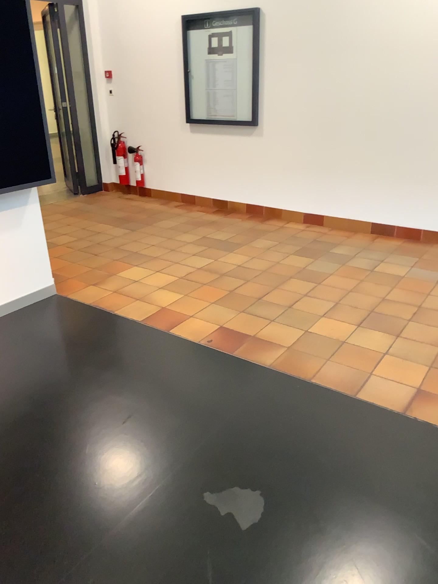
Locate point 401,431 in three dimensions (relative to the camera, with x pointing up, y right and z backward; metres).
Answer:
(-0.66, 0.84, -2.21)

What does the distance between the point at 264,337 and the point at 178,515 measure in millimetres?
1408

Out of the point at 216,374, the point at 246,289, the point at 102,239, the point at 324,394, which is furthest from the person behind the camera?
the point at 102,239

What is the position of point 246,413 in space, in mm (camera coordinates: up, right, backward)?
(-618, 137, -2350)

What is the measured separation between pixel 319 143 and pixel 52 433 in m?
3.90

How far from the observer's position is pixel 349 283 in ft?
12.4

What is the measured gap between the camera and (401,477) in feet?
6.41

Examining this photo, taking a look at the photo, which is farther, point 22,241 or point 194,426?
point 22,241

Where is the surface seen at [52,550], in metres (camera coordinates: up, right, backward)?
(-0.92, -0.57, -1.68)

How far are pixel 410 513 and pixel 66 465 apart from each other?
4.52 feet

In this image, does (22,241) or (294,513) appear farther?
(22,241)

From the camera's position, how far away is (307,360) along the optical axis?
109 inches

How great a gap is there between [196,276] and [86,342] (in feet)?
4.02

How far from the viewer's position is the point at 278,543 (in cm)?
169

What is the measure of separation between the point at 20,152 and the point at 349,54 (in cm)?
317

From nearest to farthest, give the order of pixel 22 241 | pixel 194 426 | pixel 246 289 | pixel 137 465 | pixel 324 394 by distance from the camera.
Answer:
pixel 137 465
pixel 194 426
pixel 324 394
pixel 22 241
pixel 246 289

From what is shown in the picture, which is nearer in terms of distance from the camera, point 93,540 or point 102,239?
point 93,540

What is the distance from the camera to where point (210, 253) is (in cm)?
443

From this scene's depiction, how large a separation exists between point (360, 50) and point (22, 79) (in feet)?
10.1

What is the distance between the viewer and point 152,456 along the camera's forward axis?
2082 mm

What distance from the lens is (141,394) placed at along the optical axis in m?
2.50

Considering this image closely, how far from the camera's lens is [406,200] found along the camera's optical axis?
469 cm

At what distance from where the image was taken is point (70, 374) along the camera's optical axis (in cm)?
267
